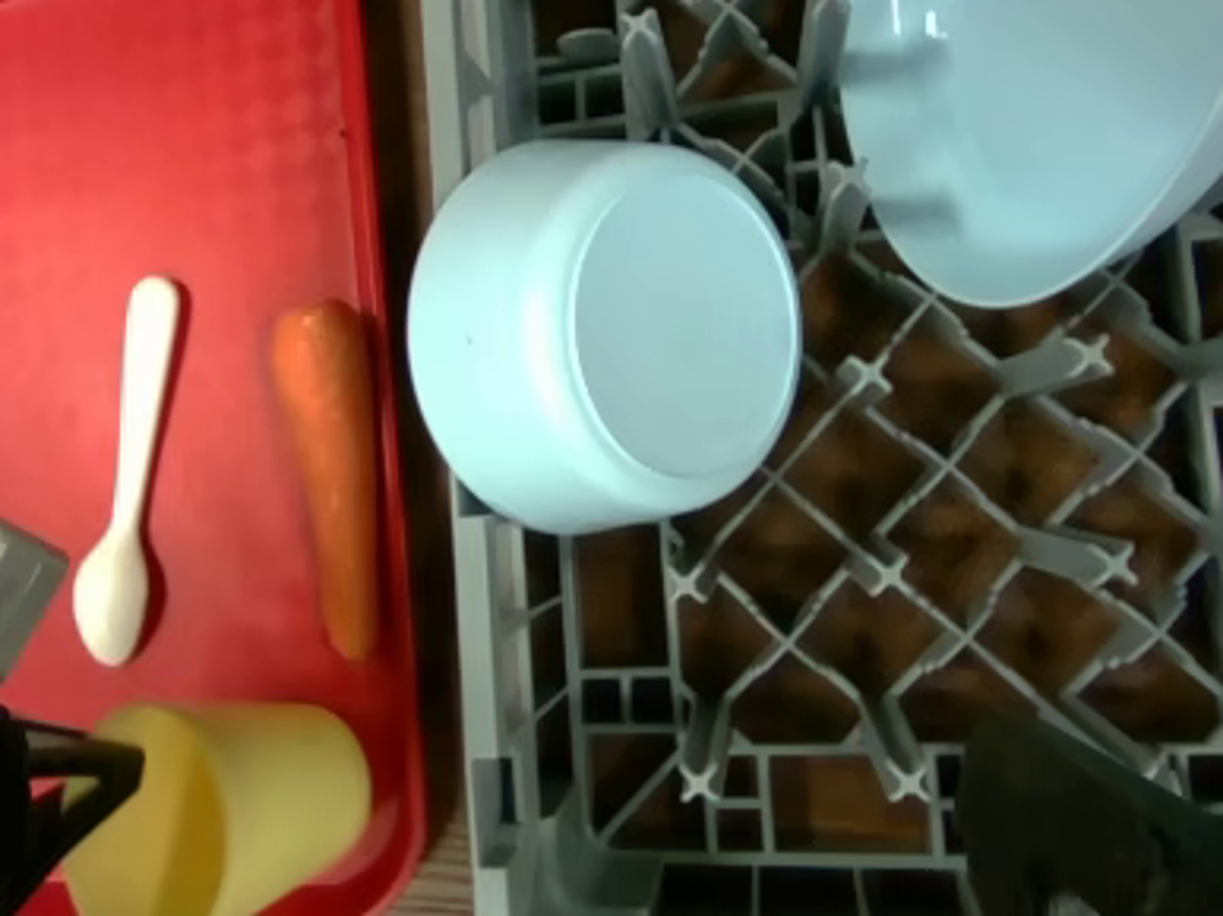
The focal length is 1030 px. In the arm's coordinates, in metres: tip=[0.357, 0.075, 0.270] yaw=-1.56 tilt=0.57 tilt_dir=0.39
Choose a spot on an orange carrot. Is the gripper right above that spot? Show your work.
Orange carrot: at (320, 364)
Going straight down, the gripper lands at: (671, 551)
Error right in the image: about -0.122 m
Error up in the image: about 0.064 m
Image right, in the arm's axes = (cos(yaw), sin(yaw)) = (cos(-1.56), sin(-1.56)) = (0.011, -1.000)
Image up, in the arm's axes = (-sin(yaw), cos(yaw)) = (1.000, 0.011)
Move = error right * image right + error up * image up = -0.122 * (0.011, -1.000) + 0.064 * (1.000, 0.011) = (0.063, 0.123) m
New position = tip + move = (0.357, 0.075) + (0.063, 0.123) = (0.420, 0.198) m
Distance to move = sqrt(0.063^2 + 0.123^2) = 0.138 m
Lined up (within 0.02 m)? 0.138 >= 0.02, so no
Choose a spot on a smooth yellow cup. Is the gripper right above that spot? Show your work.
Smooth yellow cup: at (241, 816)
Going straight down, the gripper lands at: (671, 551)
Error right in the image: about -0.127 m
Error up in the image: about -0.080 m
Image right, in the arm's axes = (cos(yaw), sin(yaw)) = (cos(-1.56), sin(-1.56)) = (0.011, -1.000)
Image up, in the arm's axes = (-sin(yaw), cos(yaw)) = (1.000, 0.011)
Move = error right * image right + error up * image up = -0.127 * (0.011, -1.000) + (-0.080) * (1.000, 0.011) = (-0.081, 0.126) m
New position = tip + move = (0.357, 0.075) + (-0.081, 0.126) = (0.276, 0.201) m
Distance to move = sqrt((-0.081)^2 + 0.126^2) = 0.150 m
Lined up (within 0.02 m)? 0.150 >= 0.02, so no
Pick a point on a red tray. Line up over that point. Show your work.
Red tray: at (67, 115)
Going straight down, the gripper lands at: (671, 551)
Error right in the image: about -0.259 m
Error up in the image: about 0.180 m
Image right, in the arm's axes = (cos(yaw), sin(yaw)) = (cos(-1.56), sin(-1.56)) = (0.011, -1.000)
Image up, in the arm's axes = (-sin(yaw), cos(yaw)) = (1.000, 0.011)
Move = error right * image right + error up * image up = -0.259 * (0.011, -1.000) + 0.180 * (1.000, 0.011) = (0.177, 0.261) m
New position = tip + move = (0.357, 0.075) + (0.177, 0.261) = (0.534, 0.336) m
Distance to move = sqrt(0.177^2 + 0.261^2) = 0.315 m
Lined up already (within 0.02 m)? 0.315 >= 0.02, so no
